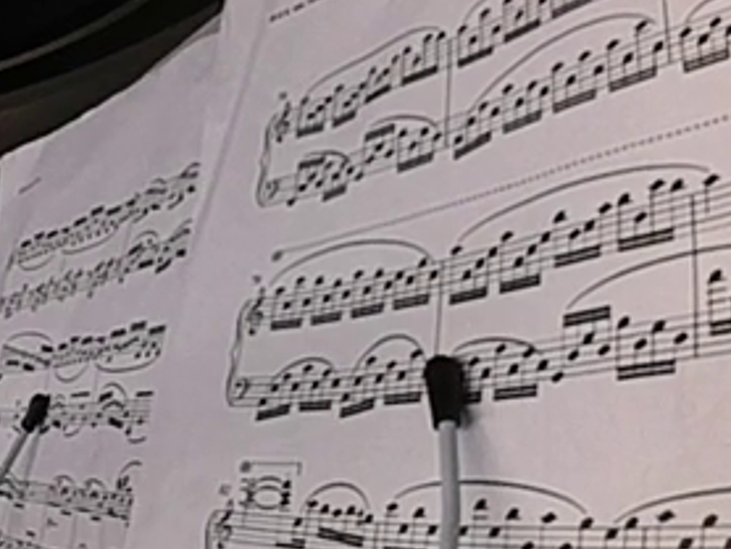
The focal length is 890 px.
* **the spot at <398, 408> distance to camera:** 155 mm
* **the spot at <613, 156> distance to camera:** 133 mm
* **the spot at <648, 240> distance to camera:** 124 mm
* **the spot at <327, 516> distance to camera:** 160 mm
* **the spot at <458, 271> distance to camera:** 153 mm
